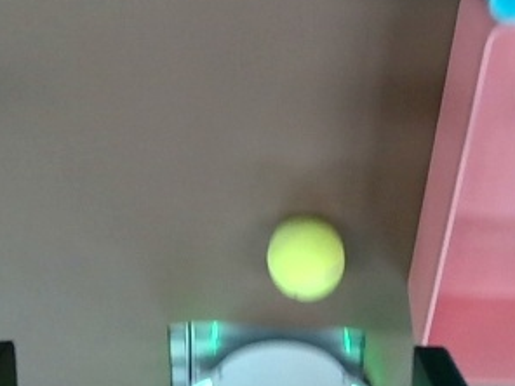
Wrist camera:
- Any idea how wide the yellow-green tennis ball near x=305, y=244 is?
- ~6.7 centimeters
